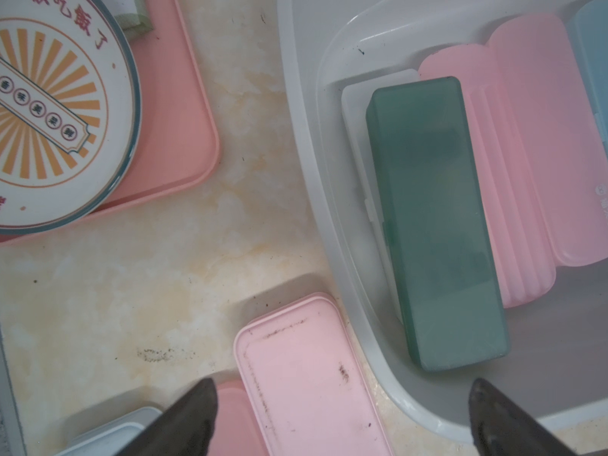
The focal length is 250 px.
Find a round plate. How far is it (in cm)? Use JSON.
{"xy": [51, 97], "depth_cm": 21.1}
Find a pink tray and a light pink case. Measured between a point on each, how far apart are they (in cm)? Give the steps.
Pink tray: pixel (300, 369), depth ≈ 20.0 cm
Light pink case: pixel (545, 178), depth ≈ 21.8 cm
Difference across the image ≈ 25.4 cm
Depth difference = 21.8 - 20.0 = 1.8 cm
Distance = √(difference across the image² + depth difference²) = √(25.4² + 1.8²) = 25.5 cm
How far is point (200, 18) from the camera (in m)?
0.23
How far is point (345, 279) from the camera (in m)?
0.14
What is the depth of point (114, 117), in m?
0.21
